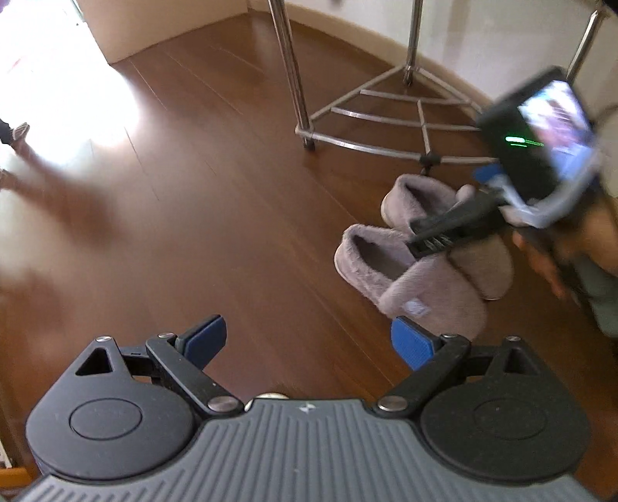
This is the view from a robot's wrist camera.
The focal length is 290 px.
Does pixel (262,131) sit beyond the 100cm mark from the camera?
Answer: no
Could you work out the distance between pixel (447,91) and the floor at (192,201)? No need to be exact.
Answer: 66cm
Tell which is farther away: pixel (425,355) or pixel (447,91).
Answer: pixel (447,91)
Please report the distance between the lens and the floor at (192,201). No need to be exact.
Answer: 60cm
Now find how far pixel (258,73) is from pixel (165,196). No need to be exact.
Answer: 46cm
